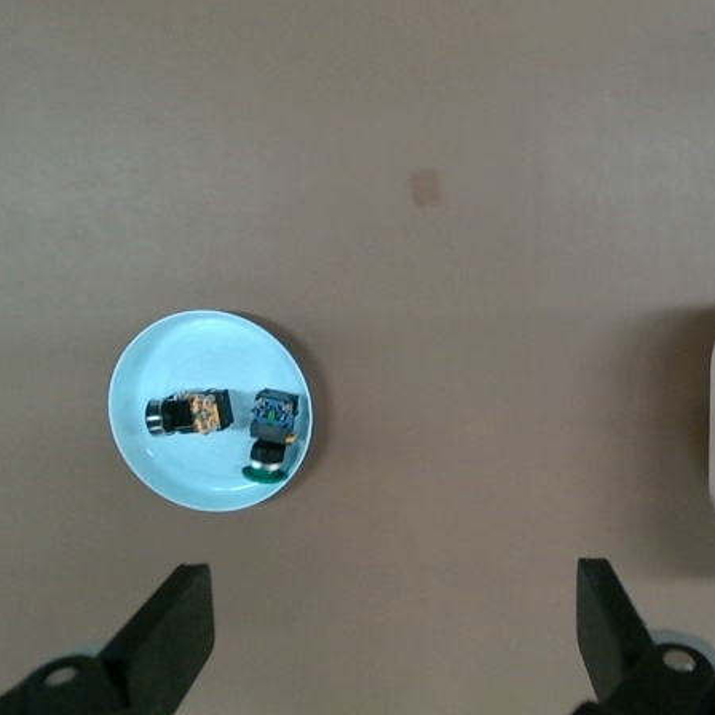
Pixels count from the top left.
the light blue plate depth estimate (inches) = 22.0
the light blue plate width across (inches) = 7.2
